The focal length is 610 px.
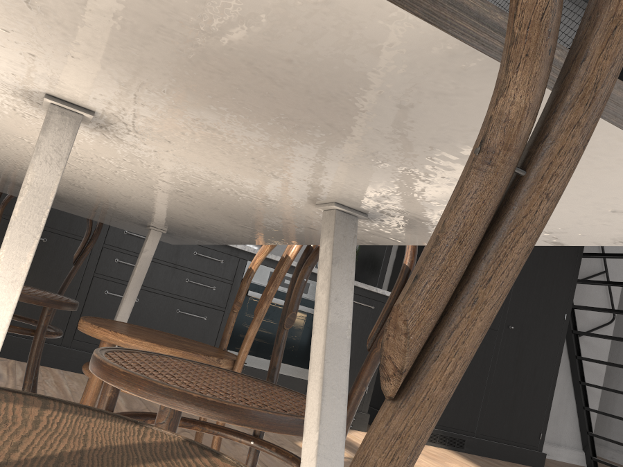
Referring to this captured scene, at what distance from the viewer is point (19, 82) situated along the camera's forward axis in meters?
0.65

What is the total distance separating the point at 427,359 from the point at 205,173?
647 millimetres

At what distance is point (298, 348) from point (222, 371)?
2.71 m

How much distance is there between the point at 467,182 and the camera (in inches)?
10.7

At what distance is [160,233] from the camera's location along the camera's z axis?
6.39 feet

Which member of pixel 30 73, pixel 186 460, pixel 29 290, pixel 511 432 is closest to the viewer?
pixel 186 460

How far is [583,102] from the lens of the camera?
27 centimetres

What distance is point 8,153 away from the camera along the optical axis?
119 cm

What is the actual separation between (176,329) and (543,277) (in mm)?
2929

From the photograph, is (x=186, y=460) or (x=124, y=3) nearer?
(x=124, y=3)

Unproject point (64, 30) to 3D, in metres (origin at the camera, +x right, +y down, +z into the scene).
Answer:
(-0.19, -0.16, 0.47)

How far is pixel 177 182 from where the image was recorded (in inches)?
39.3

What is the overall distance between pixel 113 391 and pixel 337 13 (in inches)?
37.1

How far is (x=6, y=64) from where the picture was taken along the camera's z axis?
595 mm

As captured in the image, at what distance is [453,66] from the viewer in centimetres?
36

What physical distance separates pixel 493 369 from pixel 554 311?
753mm

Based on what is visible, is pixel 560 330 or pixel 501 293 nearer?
pixel 501 293

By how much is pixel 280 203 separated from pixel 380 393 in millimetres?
3925

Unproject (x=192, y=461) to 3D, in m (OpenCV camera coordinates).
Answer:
(-0.10, 0.19, 0.52)

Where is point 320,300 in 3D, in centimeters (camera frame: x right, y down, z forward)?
(1, 9, 79)

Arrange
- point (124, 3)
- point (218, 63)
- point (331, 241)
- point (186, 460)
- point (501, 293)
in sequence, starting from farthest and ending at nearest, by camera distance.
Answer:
point (331, 241), point (186, 460), point (218, 63), point (124, 3), point (501, 293)

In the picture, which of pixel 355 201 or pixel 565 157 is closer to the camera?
pixel 565 157

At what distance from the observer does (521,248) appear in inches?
10.7
